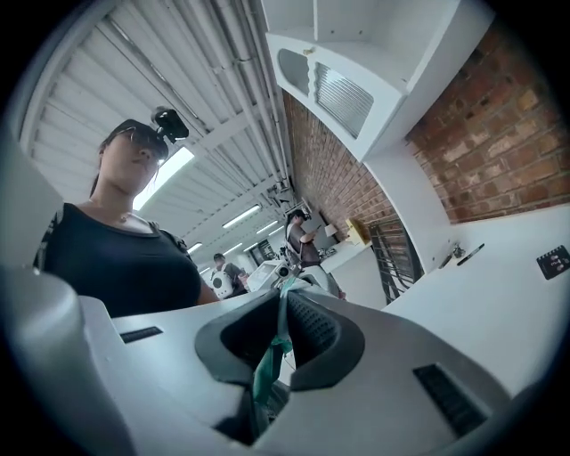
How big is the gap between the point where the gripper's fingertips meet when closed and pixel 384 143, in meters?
0.551

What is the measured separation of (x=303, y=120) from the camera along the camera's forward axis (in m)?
1.186

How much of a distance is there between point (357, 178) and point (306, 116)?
2.509 feet

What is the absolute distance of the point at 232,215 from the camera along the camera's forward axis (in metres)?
3.575

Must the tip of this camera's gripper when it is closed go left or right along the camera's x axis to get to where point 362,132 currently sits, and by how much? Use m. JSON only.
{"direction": "right", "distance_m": 0.247}

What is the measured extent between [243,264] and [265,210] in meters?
1.753

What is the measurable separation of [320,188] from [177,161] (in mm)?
1932

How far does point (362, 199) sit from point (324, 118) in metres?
0.877

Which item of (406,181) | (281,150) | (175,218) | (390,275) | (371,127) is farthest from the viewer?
(175,218)

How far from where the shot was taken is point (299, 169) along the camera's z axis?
2.403 metres

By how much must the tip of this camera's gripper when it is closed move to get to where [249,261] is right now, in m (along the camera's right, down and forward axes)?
(-1.040, 1.031, 3.800)

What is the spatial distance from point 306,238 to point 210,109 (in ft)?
6.408

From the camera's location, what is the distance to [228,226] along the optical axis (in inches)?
142.29

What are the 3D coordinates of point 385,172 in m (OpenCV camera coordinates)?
(0.372, -0.197, 0.414)

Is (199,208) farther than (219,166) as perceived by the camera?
Yes

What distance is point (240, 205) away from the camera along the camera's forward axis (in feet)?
11.232

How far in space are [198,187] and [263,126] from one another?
162.7 cm

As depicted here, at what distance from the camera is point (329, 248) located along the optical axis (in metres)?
1.725

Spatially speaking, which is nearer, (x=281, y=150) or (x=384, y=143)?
(x=384, y=143)

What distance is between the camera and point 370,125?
0.289 m

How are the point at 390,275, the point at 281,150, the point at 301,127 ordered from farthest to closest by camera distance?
the point at 281,150
the point at 301,127
the point at 390,275

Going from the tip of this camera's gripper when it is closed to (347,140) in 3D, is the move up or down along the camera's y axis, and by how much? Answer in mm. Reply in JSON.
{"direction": "up", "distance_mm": 365}

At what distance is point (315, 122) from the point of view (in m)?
1.025

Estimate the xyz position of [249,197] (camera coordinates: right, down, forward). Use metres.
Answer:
(-0.905, -0.729, 3.398)

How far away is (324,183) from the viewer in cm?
170.8

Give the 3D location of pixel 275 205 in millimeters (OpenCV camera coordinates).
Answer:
(-274, -606, 4031)
